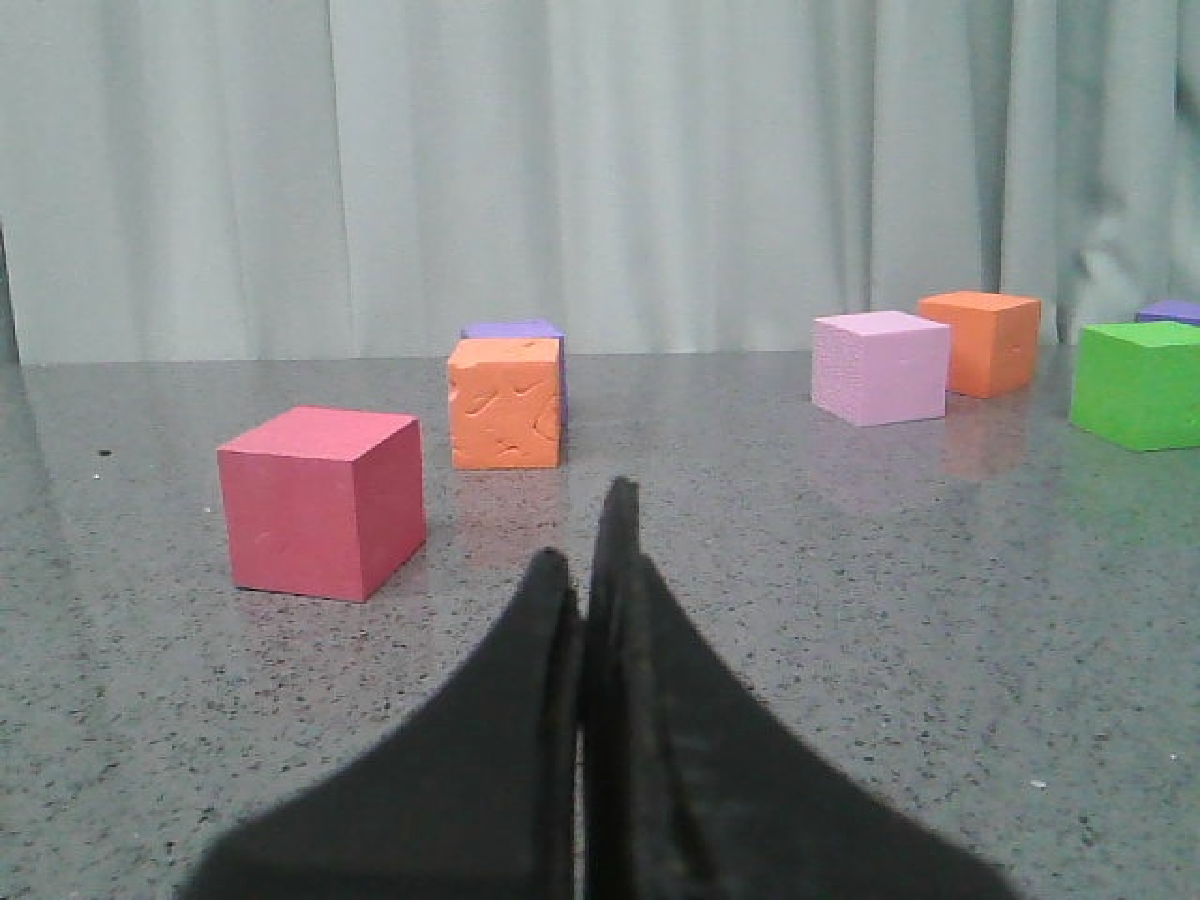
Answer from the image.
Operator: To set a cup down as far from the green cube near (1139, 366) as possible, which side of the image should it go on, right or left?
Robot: left
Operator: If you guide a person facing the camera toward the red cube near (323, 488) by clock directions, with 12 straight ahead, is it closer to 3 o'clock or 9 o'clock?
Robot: 3 o'clock
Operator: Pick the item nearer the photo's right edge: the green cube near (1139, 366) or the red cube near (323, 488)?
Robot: the green cube
